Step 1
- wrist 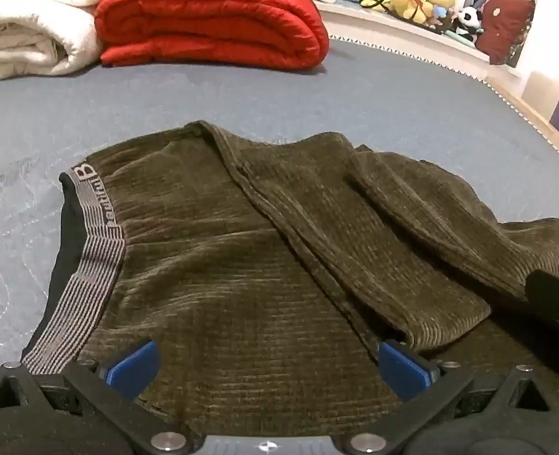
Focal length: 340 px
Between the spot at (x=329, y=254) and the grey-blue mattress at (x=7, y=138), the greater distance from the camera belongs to the grey-blue mattress at (x=7, y=138).
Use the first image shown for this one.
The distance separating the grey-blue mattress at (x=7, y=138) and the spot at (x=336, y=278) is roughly 61.1 centimeters.
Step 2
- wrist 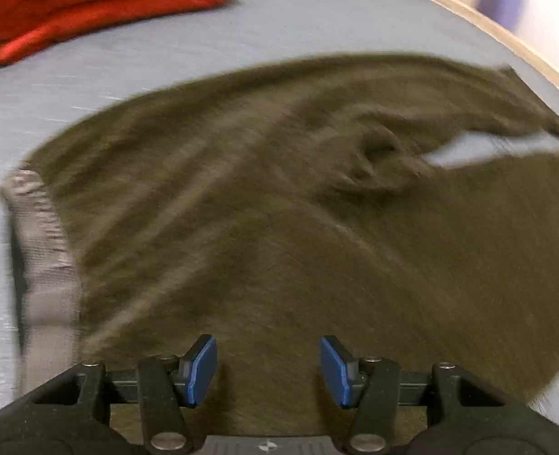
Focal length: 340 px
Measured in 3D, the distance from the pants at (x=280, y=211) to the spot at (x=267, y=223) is 1.6 centimeters.
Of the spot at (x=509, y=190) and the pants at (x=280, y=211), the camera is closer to the pants at (x=280, y=211).
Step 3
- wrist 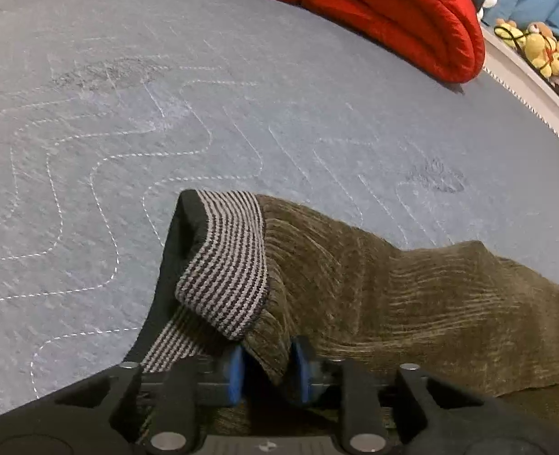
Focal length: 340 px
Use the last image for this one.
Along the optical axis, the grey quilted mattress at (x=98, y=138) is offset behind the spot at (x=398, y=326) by 9.3 centimeters.
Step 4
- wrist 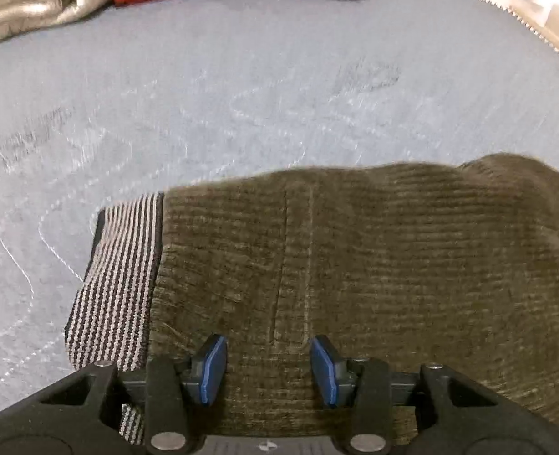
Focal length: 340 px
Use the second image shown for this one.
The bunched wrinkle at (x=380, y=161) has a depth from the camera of 29.0 centimeters.
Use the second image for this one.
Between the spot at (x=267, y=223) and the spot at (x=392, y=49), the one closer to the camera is the spot at (x=267, y=223).
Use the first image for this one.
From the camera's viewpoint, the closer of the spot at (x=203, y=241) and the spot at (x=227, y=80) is the spot at (x=203, y=241).
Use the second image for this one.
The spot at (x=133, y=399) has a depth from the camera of 8.4 centimeters.
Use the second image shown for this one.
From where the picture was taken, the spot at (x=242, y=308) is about 21.1 centimeters away.
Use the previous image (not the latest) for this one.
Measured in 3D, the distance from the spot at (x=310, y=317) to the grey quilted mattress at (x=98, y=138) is 24.3 centimeters.
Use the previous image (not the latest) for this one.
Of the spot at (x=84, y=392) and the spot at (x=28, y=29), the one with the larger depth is the spot at (x=28, y=29).
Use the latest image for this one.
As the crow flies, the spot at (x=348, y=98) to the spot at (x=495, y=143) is 18.3 centimeters.
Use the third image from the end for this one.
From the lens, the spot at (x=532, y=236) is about 27.3 centimeters away.
